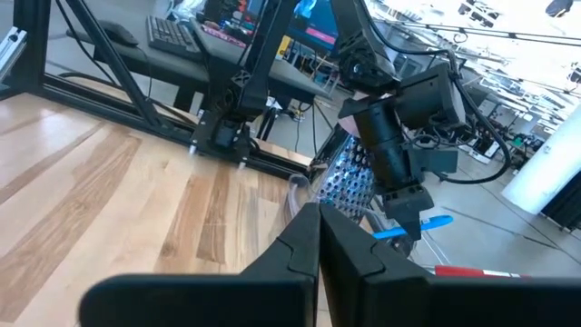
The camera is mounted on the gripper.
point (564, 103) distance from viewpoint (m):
4.65
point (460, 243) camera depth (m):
3.11
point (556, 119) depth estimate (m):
4.75
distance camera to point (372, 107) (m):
0.38
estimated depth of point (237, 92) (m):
0.56
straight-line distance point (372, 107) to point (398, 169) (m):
0.09
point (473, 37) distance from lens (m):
4.64
